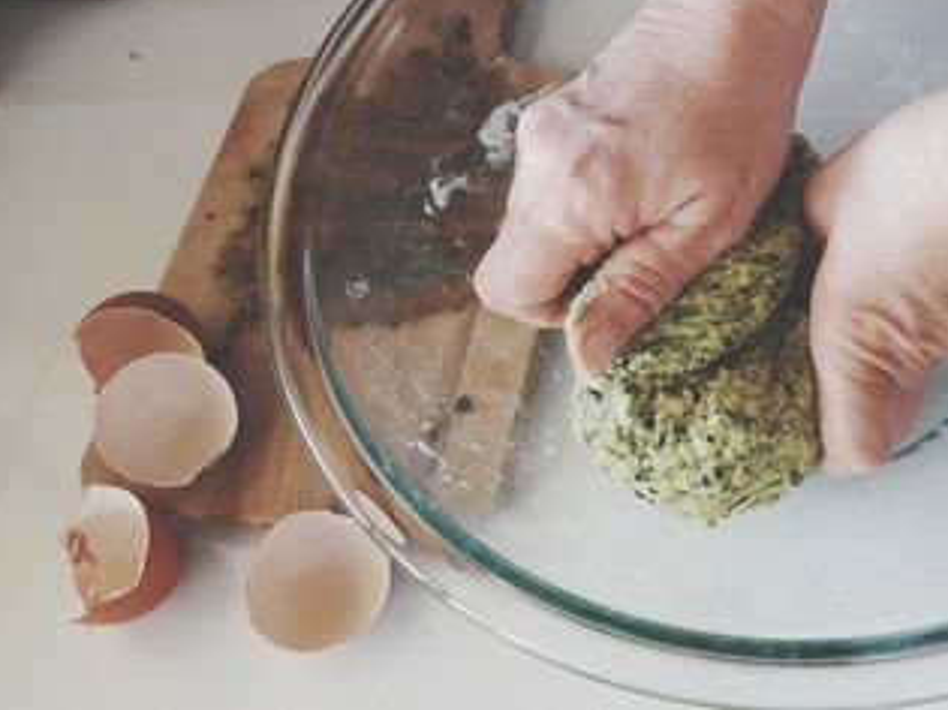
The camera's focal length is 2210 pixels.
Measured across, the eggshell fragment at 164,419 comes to 4.5 cm.
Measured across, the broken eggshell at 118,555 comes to 4.6 cm.
